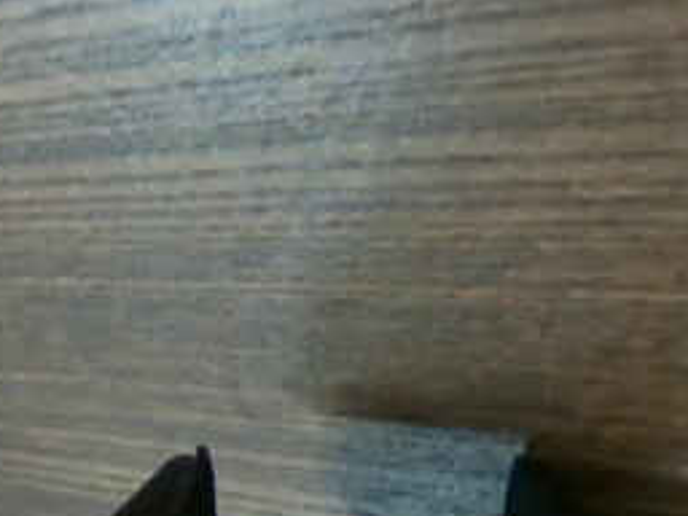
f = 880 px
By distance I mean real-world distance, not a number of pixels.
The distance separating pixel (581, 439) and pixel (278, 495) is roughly 0.04m.
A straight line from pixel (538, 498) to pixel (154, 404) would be 0.06m long.
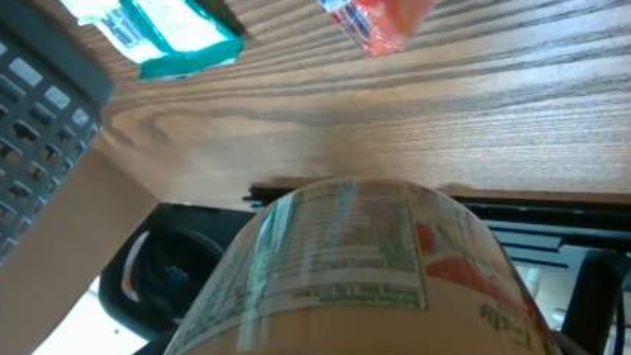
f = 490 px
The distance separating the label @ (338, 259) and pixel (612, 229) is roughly 0.25m.
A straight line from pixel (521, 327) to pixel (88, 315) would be 2.64m long.
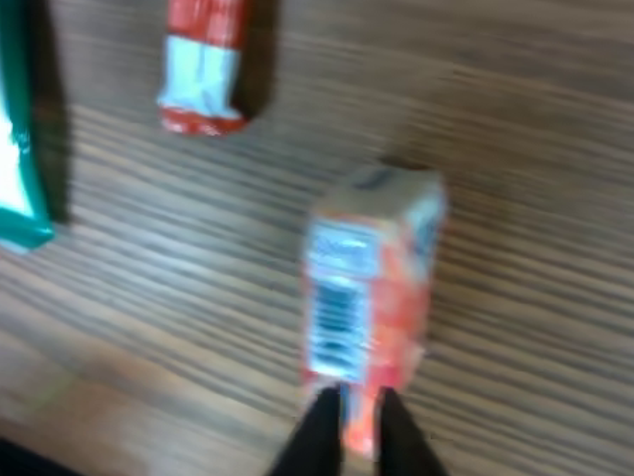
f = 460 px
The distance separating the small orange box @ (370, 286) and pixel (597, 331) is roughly 0.09m.
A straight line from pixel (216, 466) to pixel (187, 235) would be 0.13m long.
